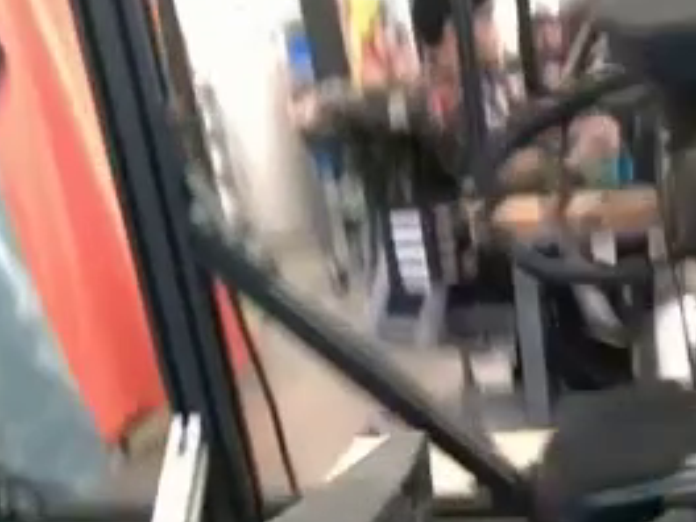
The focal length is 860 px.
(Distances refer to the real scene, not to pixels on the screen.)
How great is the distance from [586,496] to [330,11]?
3874 millimetres

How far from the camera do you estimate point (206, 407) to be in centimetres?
54.4

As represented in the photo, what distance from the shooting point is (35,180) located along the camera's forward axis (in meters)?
2.580

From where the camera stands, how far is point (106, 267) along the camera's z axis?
2790 millimetres

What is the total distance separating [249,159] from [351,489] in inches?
161.66

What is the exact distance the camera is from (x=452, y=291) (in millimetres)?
2132

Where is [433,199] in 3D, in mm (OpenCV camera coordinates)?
(204, -143, 2009)

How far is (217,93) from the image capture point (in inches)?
161.48

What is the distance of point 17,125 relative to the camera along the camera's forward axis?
8.284ft

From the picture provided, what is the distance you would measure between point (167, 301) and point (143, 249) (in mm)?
33

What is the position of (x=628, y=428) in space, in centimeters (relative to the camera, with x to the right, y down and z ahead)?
(7.2, 4.3, 20.9)

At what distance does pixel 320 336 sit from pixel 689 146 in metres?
0.311

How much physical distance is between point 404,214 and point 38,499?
1414mm

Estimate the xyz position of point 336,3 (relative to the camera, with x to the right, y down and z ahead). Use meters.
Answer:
(-0.030, -1.106, 3.888)

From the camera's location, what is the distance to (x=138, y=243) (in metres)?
0.536

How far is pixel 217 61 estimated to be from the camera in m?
4.081

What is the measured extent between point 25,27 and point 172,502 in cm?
222.1

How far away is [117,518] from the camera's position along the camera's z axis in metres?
0.643
